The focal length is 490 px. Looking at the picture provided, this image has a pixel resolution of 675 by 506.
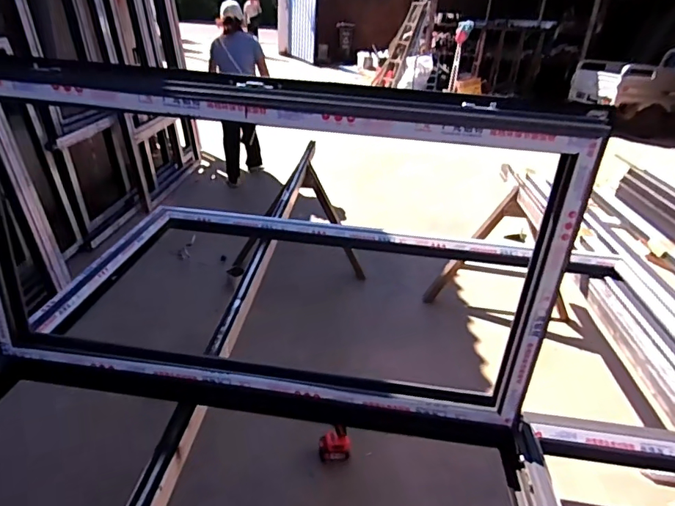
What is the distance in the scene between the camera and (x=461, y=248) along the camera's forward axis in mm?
1983

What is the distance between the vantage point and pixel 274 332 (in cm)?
252.5

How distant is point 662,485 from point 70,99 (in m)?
2.59

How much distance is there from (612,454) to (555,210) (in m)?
0.61

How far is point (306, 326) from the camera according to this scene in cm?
262.8

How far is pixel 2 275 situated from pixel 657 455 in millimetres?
1451

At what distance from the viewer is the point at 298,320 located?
262.1 cm

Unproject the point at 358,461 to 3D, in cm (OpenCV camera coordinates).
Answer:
(8.5, 87.1, 206.8)

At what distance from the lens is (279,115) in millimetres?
788

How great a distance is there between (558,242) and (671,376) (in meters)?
0.93

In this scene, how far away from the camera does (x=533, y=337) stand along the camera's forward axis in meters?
0.94

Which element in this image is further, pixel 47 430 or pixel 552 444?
pixel 47 430

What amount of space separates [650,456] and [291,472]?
1.38 m

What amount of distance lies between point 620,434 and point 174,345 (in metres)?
1.36

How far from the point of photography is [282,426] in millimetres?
2091

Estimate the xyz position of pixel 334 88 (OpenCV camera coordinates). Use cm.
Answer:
(-0.6, -28.0, 83.0)

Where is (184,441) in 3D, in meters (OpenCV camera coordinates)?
(-0.346, 0.426, 1.102)

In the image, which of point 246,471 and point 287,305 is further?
point 287,305

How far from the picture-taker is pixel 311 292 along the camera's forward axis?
2.73 m

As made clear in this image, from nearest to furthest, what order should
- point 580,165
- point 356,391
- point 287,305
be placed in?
point 580,165
point 356,391
point 287,305

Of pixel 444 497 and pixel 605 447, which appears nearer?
pixel 605 447

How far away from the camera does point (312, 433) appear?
2.12m

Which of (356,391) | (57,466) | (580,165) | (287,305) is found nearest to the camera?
(580,165)
